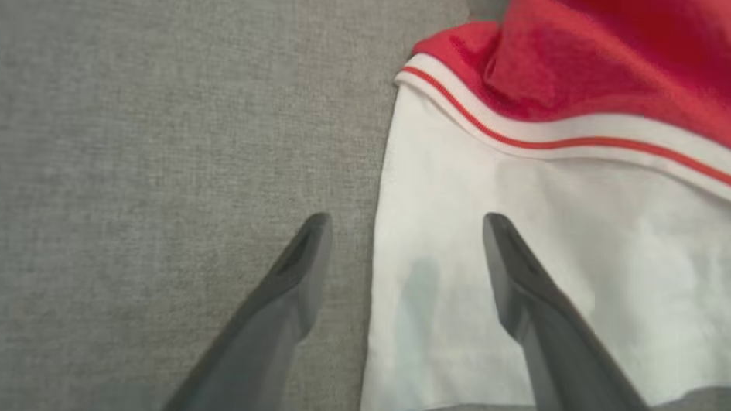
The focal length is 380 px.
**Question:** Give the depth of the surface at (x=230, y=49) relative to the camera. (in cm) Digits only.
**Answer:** 14.0

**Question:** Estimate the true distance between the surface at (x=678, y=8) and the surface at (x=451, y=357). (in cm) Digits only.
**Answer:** 13.6

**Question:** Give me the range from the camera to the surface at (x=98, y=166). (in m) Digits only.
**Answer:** 0.114

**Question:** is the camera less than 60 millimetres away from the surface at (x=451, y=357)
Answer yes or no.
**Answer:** no

